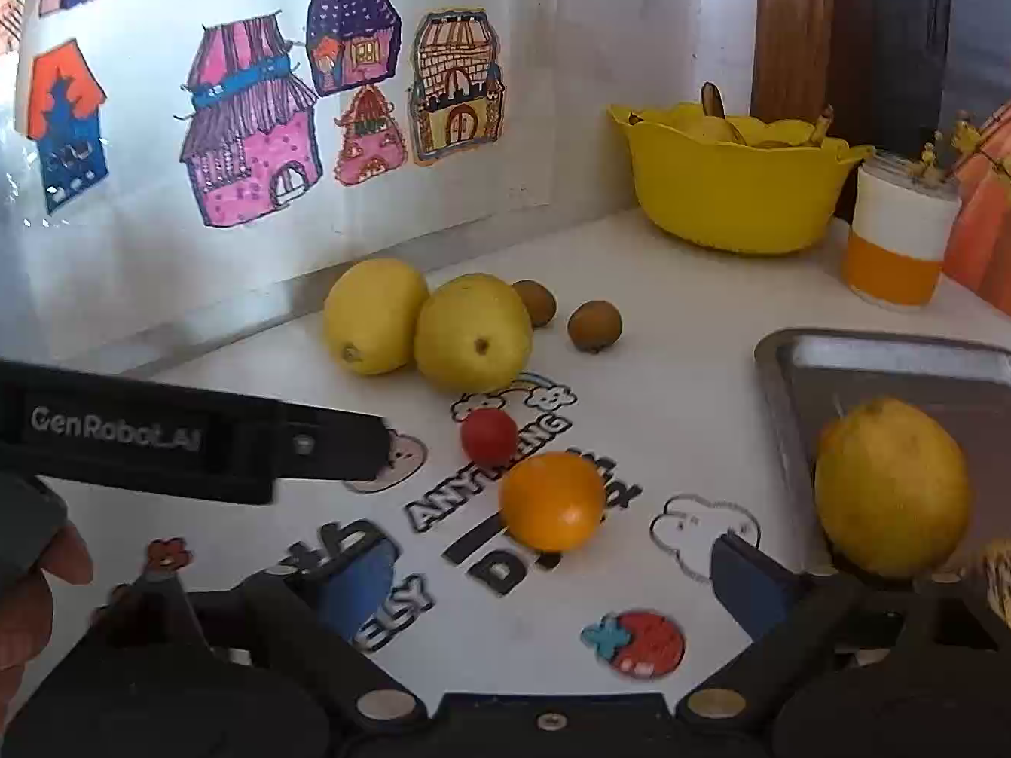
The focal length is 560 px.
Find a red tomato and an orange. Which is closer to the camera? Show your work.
Red tomato: at (489, 433), depth ≈ 21.1 cm
Orange: at (553, 501), depth ≈ 17.3 cm
Compare the depths: 17.3 < 21.1
Answer: orange
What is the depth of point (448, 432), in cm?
23.8
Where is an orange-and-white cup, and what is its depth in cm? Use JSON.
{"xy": [896, 241], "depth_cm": 32.4}
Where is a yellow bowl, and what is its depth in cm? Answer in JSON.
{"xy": [734, 196], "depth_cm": 35.6}
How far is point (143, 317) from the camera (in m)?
0.22
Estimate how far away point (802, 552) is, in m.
0.17
